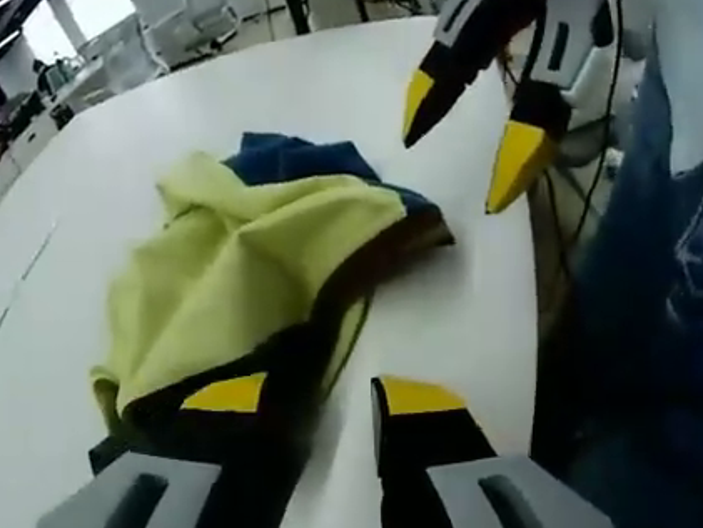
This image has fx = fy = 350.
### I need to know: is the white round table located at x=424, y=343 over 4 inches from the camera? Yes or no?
yes

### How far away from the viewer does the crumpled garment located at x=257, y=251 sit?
6.5 inches

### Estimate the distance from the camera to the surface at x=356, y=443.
6.3 inches

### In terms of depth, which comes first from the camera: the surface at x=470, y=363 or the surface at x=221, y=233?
the surface at x=470, y=363

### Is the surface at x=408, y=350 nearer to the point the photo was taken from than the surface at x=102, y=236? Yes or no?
yes

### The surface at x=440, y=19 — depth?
6.9 inches

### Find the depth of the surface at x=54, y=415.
7.8 inches

